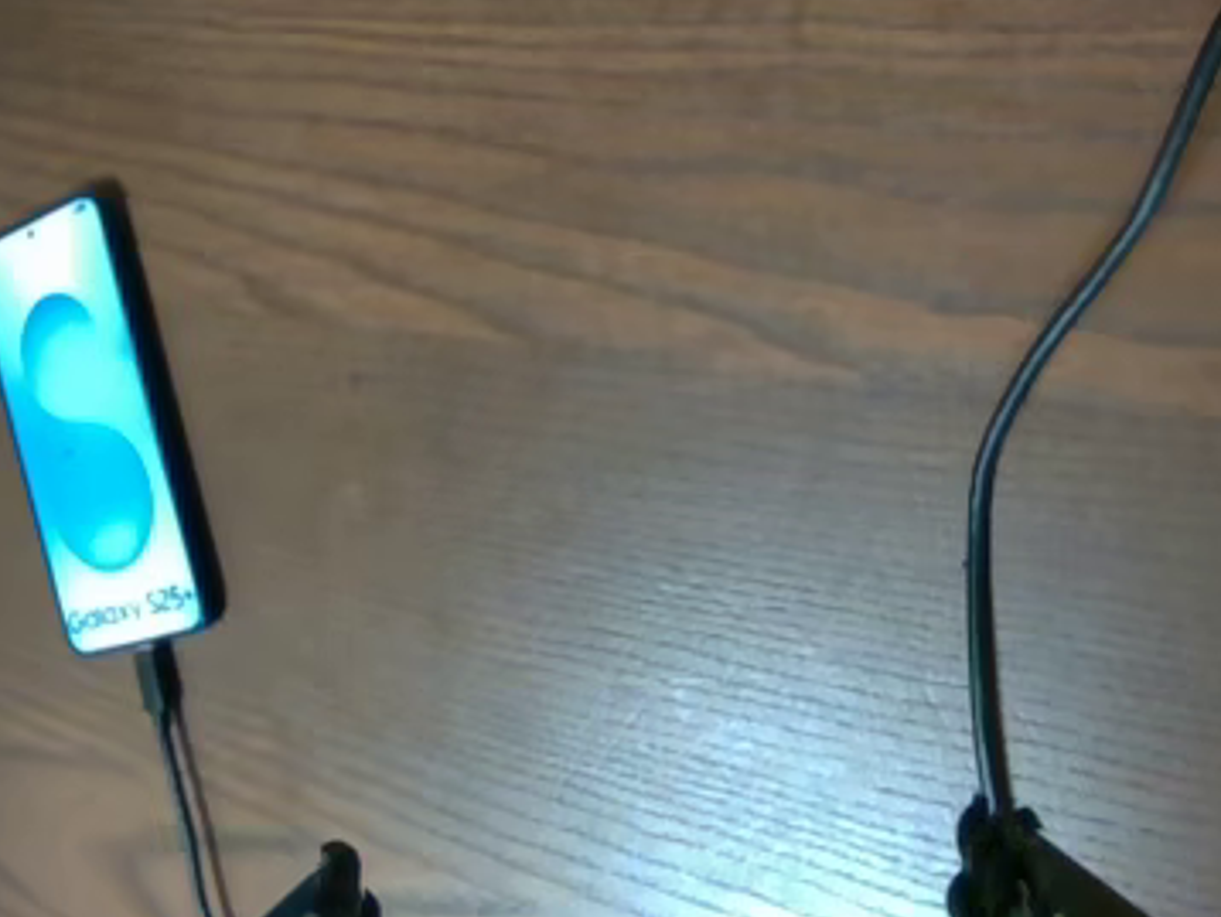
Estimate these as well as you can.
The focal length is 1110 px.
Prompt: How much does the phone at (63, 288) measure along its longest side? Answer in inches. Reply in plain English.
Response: Roughly 6.1 in at its longest.

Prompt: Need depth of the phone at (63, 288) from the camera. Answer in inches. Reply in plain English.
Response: Looks like 15.4 in.

